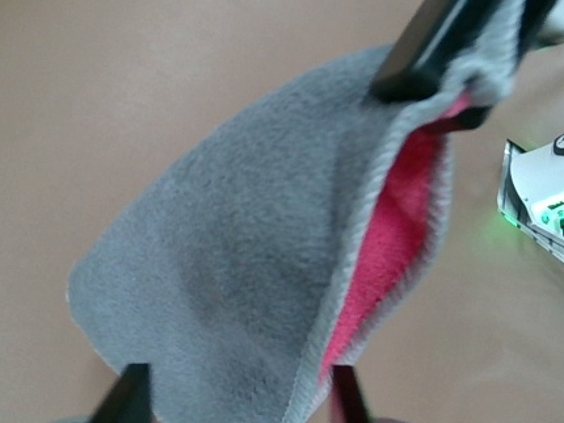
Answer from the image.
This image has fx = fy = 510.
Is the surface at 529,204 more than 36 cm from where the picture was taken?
Yes.
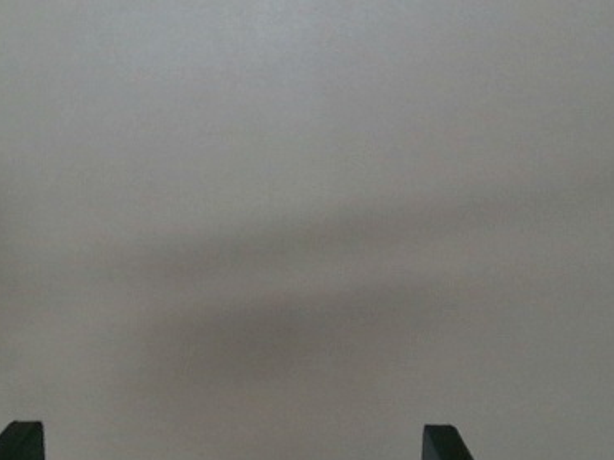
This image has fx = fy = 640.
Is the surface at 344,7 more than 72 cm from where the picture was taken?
No.
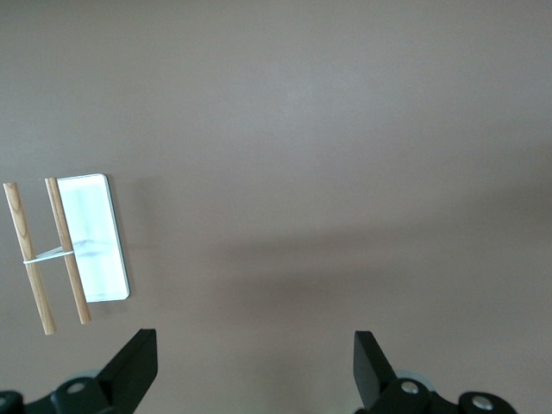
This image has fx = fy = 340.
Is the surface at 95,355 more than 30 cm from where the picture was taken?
Yes.
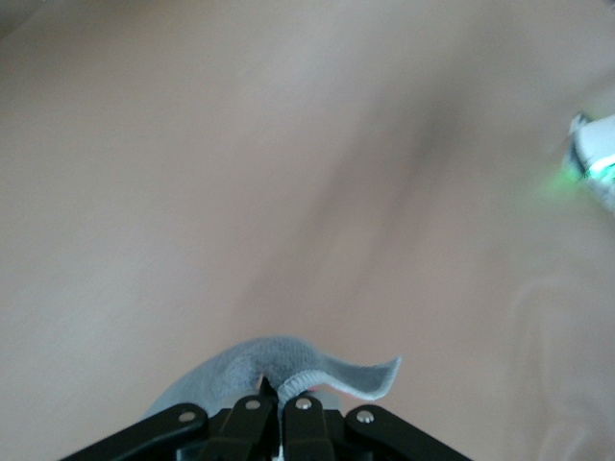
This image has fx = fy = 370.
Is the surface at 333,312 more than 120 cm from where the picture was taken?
No.
